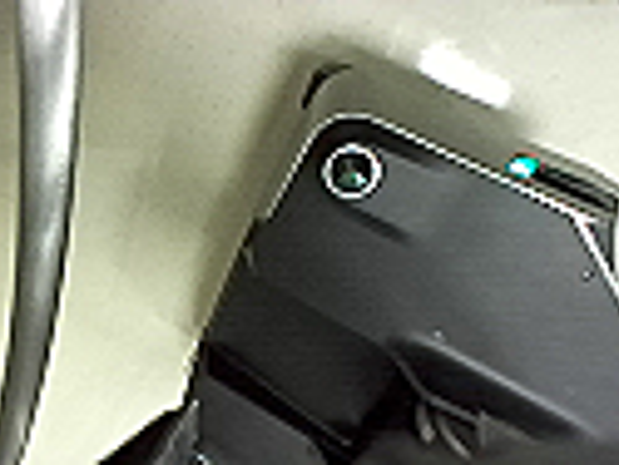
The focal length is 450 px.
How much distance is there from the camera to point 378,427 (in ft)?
1.877

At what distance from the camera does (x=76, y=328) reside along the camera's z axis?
99.3cm

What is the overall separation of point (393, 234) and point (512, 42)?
0.358 meters

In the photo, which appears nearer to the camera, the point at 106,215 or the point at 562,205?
the point at 562,205

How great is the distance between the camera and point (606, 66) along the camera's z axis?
62.8 cm

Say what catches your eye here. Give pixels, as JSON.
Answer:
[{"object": "shiny metal bar", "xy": [37, 225]}]

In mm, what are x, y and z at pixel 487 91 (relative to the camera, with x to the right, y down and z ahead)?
(249, -199, 658)

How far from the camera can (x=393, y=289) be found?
0.487 meters

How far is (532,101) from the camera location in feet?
2.155

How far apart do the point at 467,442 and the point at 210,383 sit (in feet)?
1.120

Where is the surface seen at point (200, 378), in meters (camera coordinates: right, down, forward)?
(-0.157, 0.211, 0.633)

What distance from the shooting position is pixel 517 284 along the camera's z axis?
45.3cm

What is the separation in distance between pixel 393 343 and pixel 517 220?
0.186 m

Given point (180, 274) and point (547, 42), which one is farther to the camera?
point (180, 274)

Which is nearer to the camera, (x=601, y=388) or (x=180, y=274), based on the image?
(x=601, y=388)

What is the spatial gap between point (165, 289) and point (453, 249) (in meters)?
0.633

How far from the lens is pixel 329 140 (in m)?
0.439

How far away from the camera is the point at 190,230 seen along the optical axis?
0.829 metres
